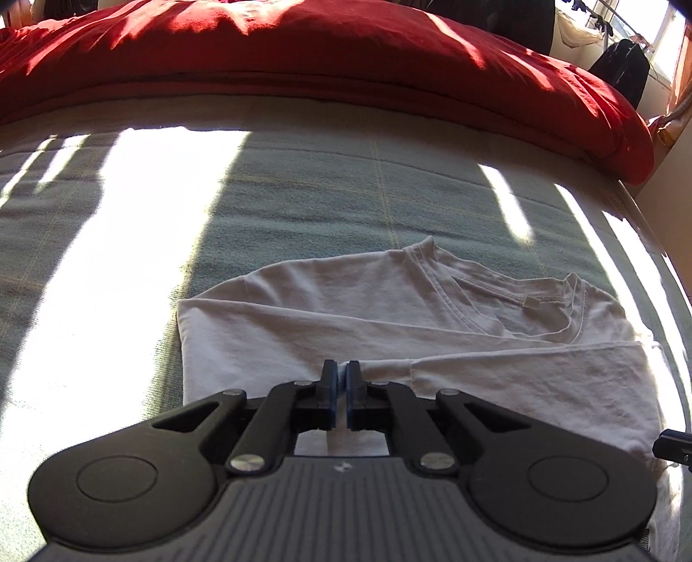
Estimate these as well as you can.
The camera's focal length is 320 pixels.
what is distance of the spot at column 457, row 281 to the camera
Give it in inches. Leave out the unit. 10
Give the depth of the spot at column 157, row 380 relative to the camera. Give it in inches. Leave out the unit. 6
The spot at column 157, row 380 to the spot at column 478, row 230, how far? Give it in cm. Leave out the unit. 30
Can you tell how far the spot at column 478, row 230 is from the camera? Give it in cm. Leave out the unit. 29
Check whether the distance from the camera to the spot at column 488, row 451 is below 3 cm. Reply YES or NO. NO
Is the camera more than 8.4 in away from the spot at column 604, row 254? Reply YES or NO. YES
